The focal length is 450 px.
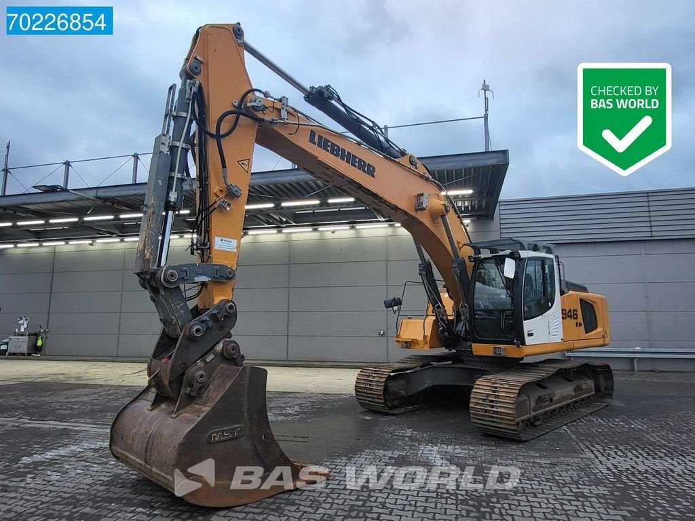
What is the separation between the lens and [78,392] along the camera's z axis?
9.66 metres

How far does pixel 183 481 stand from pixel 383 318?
11.6 m

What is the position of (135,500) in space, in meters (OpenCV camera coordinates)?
(-1.78, 2.02, 3.81)

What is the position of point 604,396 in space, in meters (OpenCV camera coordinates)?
(4.74, 2.51, 8.38)

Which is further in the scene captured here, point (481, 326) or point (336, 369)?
point (336, 369)

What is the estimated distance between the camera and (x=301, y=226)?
618 inches

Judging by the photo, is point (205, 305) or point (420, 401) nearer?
point (205, 305)

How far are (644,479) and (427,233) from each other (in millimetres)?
3952

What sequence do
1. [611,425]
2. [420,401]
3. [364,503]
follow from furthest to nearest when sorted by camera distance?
[420,401]
[611,425]
[364,503]

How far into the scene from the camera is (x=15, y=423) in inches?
268

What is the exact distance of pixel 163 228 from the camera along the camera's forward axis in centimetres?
412

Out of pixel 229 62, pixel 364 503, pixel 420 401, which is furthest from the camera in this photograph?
pixel 420 401

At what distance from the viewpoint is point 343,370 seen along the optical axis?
1403cm

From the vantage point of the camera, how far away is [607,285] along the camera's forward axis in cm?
1355

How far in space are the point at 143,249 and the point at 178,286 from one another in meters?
0.47

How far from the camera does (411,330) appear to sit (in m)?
7.87

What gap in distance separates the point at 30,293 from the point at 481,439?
65.4 feet

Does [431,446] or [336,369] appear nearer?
[431,446]

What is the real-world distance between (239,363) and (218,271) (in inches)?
33.6

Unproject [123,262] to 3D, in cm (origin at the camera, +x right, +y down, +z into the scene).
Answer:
(-884, 7, 1795)

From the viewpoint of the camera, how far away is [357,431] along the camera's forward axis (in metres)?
6.18

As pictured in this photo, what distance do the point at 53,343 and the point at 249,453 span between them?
1842cm

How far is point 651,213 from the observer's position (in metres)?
13.4
